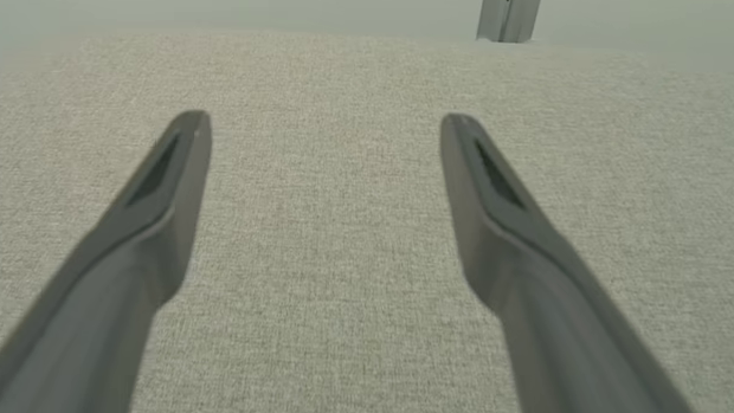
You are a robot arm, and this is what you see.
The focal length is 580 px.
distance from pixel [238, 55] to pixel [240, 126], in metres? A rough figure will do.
0.11 m.
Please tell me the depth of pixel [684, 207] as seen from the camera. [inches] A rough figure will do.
12 in.
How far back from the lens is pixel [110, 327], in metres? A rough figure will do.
0.07 m.
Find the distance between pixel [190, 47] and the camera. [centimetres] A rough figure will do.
44 cm.
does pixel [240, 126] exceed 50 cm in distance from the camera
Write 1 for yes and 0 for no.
0
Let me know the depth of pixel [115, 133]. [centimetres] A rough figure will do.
34 cm.
